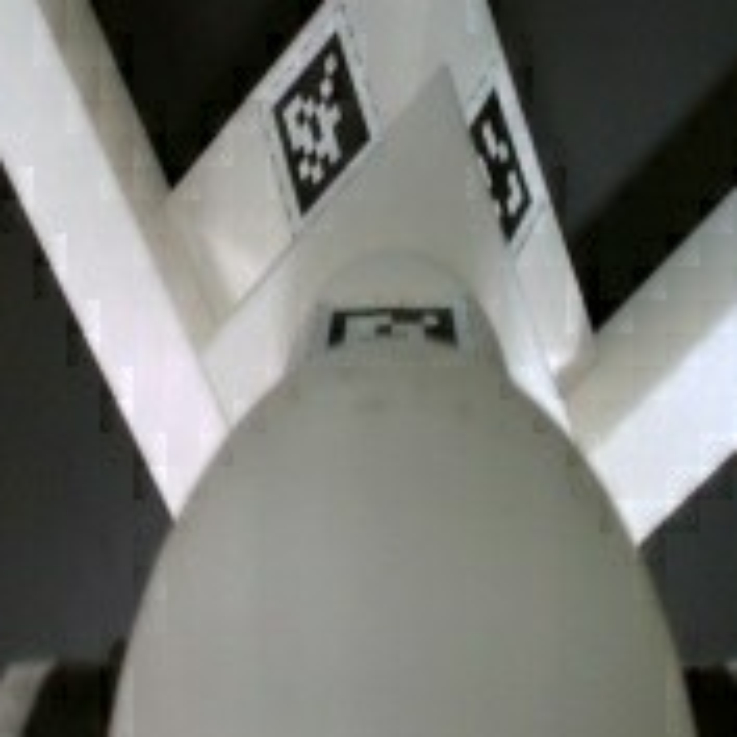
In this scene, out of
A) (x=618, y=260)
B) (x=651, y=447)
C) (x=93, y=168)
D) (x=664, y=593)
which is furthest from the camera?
(x=664, y=593)

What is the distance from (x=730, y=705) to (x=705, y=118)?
0.395 feet

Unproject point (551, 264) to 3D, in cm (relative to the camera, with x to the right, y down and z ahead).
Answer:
(4.8, -1.5, 17.6)

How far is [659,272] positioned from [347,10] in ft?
0.318

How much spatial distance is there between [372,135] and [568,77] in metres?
0.058

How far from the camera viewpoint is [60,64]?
14.2 centimetres

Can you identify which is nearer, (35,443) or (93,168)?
(93,168)

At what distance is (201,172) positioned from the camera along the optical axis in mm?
171

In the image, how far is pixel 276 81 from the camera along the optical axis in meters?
0.166

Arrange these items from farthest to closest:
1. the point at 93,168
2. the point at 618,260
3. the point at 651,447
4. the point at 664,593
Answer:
the point at 664,593 → the point at 618,260 → the point at 651,447 → the point at 93,168

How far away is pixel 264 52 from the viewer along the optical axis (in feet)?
0.565

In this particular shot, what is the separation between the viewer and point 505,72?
0.552 ft

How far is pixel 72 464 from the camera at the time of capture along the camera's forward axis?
0.193 m

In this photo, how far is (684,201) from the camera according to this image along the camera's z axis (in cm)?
18.6

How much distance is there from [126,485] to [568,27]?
0.145m

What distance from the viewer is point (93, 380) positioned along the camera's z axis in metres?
0.189

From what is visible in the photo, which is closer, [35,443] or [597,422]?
[597,422]

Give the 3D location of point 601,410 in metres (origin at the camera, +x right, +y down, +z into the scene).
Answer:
(0.060, 0.006, 0.172)

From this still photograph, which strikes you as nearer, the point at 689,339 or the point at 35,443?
the point at 689,339

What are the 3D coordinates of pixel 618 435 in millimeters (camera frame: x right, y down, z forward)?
(62, 9, 166)

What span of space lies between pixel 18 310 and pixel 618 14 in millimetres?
170

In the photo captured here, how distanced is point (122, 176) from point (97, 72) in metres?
0.019

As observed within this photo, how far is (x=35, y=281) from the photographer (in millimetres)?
182
